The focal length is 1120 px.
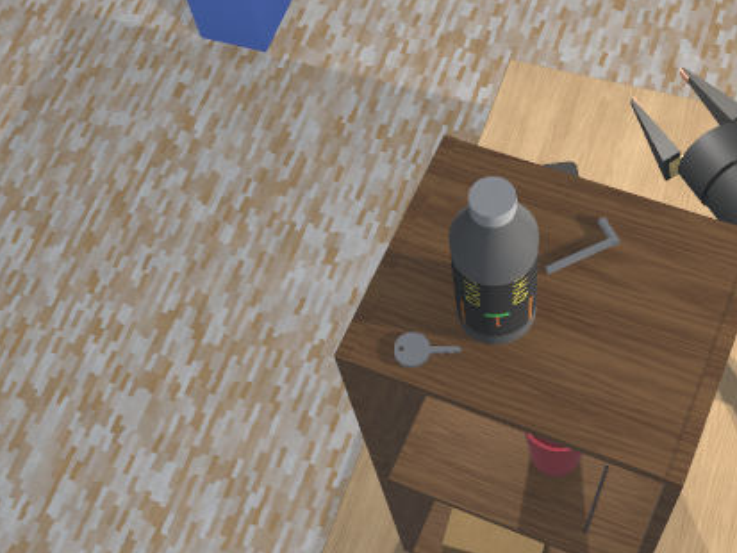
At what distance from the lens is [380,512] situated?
1372mm

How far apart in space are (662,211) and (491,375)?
0.19 meters

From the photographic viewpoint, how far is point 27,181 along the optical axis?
2754 millimetres

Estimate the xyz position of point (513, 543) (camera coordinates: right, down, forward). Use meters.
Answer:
(0.169, 0.311, 1.286)

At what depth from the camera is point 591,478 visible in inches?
41.66

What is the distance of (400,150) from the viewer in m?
2.67

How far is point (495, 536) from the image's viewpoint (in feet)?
4.24

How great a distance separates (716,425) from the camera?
1.37m

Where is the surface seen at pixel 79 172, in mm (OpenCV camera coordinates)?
(-696, -250, 2749)

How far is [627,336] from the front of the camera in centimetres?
81.7

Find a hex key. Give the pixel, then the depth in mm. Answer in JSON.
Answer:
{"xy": [589, 250], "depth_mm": 847}

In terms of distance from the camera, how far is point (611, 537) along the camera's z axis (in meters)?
1.03

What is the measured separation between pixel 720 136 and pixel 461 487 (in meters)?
0.43
